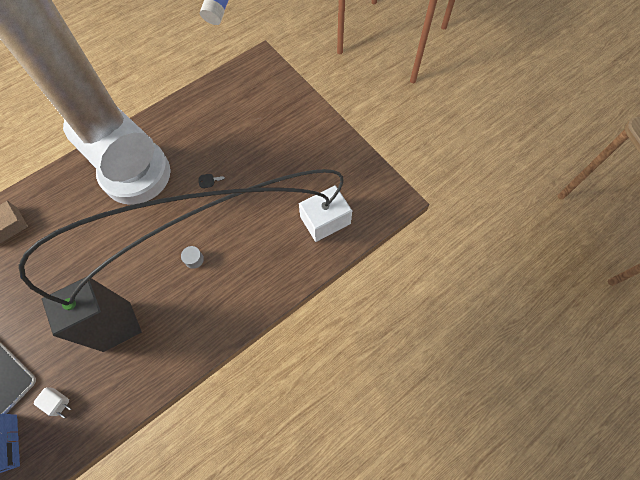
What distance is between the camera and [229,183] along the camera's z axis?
2.616 feet

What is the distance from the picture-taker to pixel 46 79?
536mm

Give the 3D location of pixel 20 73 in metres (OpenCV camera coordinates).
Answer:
(-1.418, -0.788, 2.060)

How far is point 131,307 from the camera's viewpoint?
70.3 centimetres

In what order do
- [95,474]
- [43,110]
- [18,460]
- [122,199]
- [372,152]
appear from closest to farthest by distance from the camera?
[18,460]
[122,199]
[372,152]
[95,474]
[43,110]

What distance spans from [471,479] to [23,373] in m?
1.30

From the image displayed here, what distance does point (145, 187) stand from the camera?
756 mm

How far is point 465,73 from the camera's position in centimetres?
202.9

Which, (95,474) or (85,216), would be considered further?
(95,474)

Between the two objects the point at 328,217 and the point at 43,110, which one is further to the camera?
the point at 43,110

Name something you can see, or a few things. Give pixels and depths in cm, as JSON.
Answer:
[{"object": "cylinder", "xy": [192, 257], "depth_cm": 71.8}]

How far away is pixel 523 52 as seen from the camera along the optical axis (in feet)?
6.81

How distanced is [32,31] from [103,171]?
227mm

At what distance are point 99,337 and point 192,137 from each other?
405mm

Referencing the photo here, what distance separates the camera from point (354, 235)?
0.75 metres

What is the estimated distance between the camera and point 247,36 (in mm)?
2136

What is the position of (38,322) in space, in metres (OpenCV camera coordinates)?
(-0.454, 0.133, 0.701)

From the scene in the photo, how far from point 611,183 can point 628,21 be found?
0.97 m
